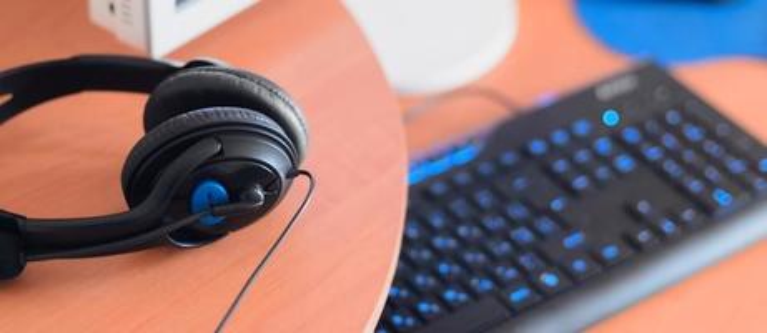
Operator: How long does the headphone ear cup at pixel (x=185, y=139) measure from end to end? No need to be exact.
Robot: Around 7cm
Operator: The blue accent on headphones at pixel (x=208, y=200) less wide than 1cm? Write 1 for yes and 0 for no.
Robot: 0
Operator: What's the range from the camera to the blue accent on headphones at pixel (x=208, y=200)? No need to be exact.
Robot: Around 91cm
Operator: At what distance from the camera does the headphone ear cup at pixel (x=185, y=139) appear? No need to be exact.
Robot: Around 89cm
